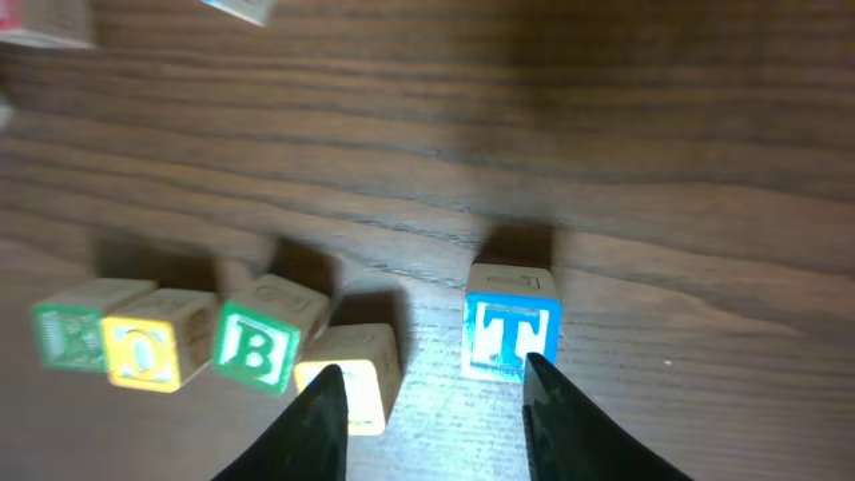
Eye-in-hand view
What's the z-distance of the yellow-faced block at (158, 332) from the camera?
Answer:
Approximately 0.161 meters
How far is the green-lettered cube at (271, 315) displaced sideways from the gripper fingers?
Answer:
0.054 meters left
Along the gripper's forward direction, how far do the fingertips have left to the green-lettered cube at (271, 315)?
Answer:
Approximately 0.057 meters
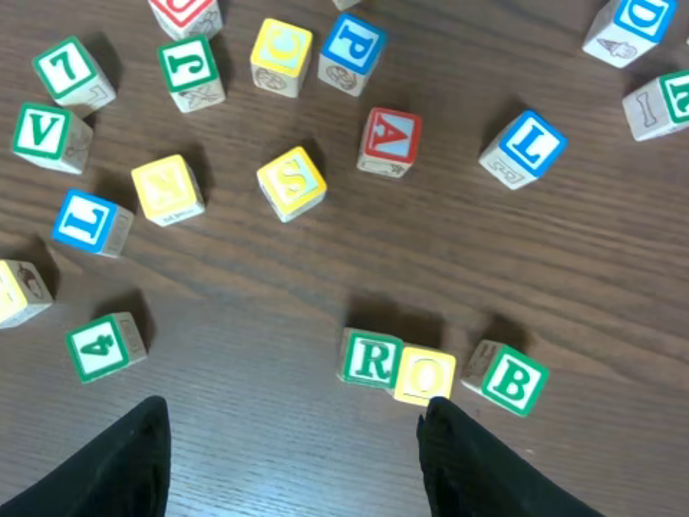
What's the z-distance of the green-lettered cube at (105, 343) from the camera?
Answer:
Approximately 0.255 meters
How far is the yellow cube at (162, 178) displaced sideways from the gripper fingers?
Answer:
0.072 meters left
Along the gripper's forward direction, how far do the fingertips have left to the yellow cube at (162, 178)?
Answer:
Approximately 0.184 meters
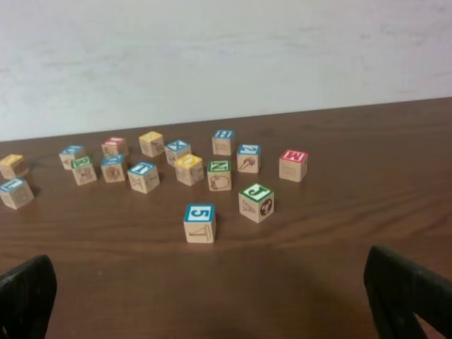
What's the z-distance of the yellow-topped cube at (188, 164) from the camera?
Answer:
Approximately 0.423 meters
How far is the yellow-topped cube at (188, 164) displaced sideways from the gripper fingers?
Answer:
0.022 meters left
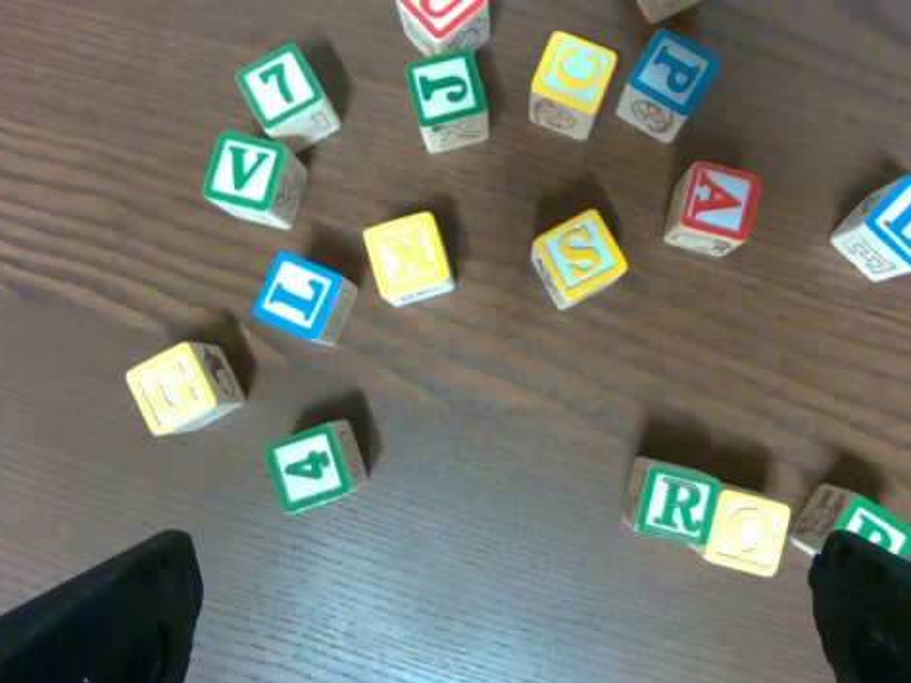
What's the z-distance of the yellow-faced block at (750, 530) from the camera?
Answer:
Approximately 0.250 meters
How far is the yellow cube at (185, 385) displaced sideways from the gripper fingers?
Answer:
0.130 meters left
